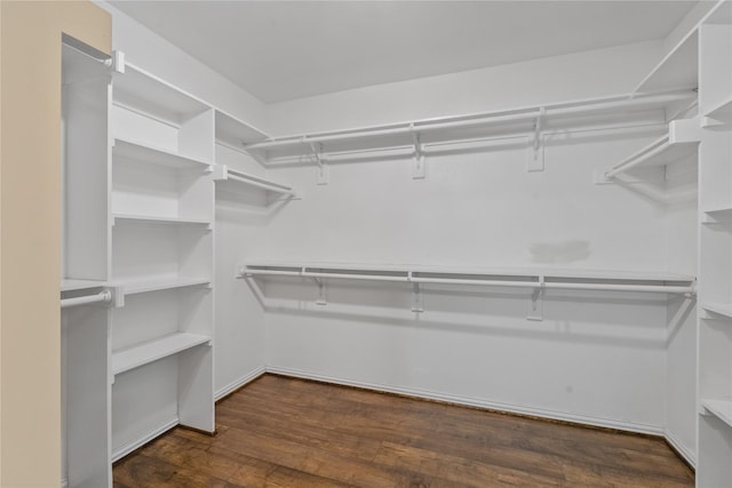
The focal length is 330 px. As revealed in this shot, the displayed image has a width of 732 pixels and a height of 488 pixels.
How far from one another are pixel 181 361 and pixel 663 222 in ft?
11.0

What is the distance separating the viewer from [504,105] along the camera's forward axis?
7.95ft

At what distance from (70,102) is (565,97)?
285 cm

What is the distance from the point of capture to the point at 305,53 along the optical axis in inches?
90.7

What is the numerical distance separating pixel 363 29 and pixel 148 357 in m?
2.32

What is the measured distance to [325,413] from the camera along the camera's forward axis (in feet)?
7.79

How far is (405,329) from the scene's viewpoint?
266 cm

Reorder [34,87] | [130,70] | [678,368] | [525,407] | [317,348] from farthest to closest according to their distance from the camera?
1. [317,348]
2. [525,407]
3. [678,368]
4. [130,70]
5. [34,87]

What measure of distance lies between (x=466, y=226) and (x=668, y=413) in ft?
5.63

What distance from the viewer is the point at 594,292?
2193 millimetres

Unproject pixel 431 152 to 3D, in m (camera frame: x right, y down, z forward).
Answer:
(0.52, -0.73, 2.59)

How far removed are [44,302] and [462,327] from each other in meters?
2.41

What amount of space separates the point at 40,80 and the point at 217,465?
6.65 ft

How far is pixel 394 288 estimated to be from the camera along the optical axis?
2678mm

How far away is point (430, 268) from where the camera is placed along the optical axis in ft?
7.93

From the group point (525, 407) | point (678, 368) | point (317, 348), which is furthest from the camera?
point (317, 348)

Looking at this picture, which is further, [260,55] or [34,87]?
[260,55]

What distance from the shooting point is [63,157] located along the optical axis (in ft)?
4.62

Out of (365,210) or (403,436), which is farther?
(365,210)

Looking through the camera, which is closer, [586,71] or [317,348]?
[586,71]

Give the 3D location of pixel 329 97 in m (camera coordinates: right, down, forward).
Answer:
(-0.32, -1.30, 2.90)

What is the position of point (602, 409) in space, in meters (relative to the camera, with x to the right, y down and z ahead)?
(1.60, 1.12, 2.20)

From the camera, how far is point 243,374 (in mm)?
2816
